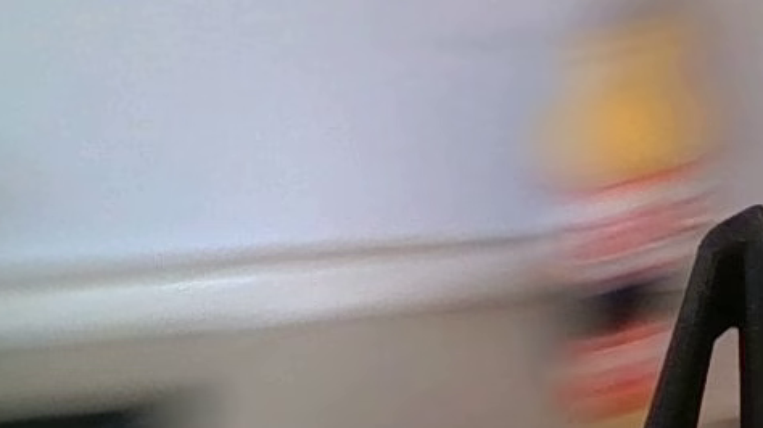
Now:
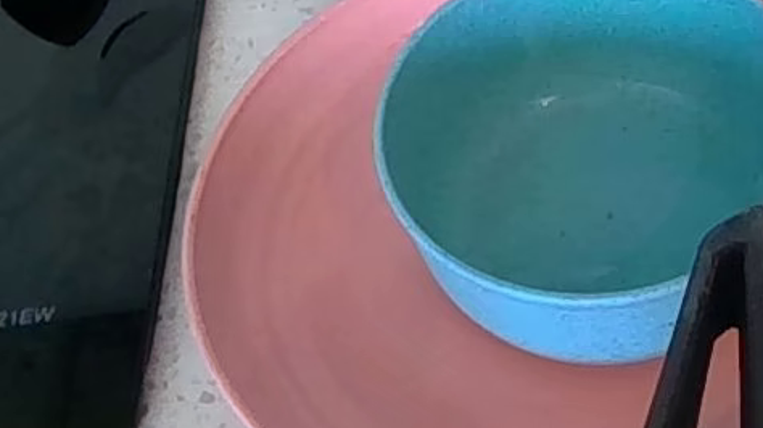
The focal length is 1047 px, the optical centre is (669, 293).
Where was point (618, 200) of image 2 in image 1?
out of view
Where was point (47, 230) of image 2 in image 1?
out of view
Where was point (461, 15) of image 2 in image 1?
out of view
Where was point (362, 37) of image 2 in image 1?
out of view
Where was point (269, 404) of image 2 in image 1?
out of view
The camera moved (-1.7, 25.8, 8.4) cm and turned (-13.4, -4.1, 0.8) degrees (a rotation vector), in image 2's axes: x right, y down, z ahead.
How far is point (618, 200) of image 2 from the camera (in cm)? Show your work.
In image 1: out of view, so can't triangulate
Depth: about 30.0 cm
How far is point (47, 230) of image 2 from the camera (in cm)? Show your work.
In image 1: out of view, so can't triangulate
Depth: about 31.5 cm
